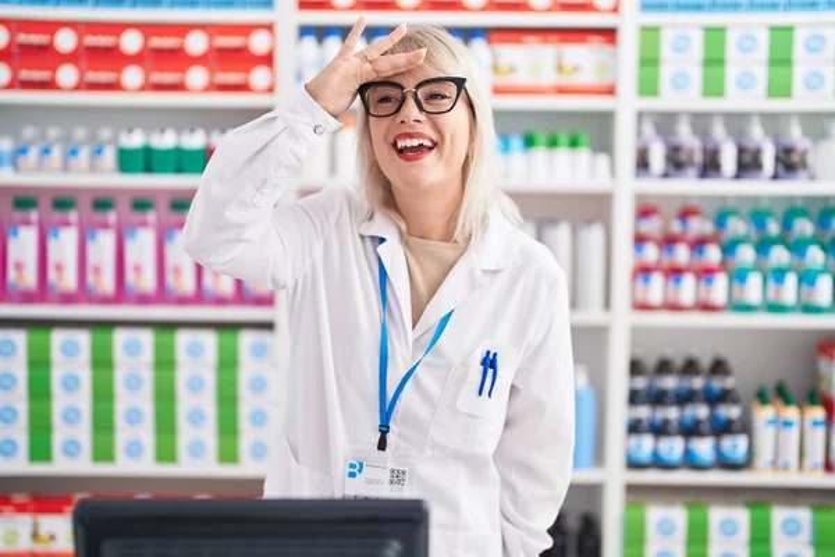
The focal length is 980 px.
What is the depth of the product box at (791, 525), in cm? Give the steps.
Edge pixels: (771, 525), (811, 525)
True span ≈ 14.3 cm
Span in pixels = 811 - 771 = 40 px
Distance from the camera = focal length × true span / span in pixels = 980 × 14.3 / 40 = 350.4 cm
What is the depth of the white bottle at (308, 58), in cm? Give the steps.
Edge pixels: (307, 27), (307, 81)
True span ≈ 18.9 cm
Span in pixels = 81 - 27 = 54 px
Distance from the camera = focal length × true span / span in pixels = 980 × 18.9 / 54 = 343.0 cm
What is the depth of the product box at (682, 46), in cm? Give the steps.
Edge pixels: (661, 44), (703, 44)
True span ≈ 14.4 cm
Span in pixels = 703 - 661 = 42 px
Distance from the camera = focal length × true span / span in pixels = 980 × 14.4 / 42 = 336.0 cm
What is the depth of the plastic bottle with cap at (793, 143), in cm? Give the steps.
Edge pixels: (794, 114), (793, 179)
True span ≈ 22.9 cm
Span in pixels = √((794 - 793)² + (179 - 114)²) = 65 px
Distance from the camera = focal length × true span / span in pixels = 980 × 22.9 / 65 = 345.3 cm
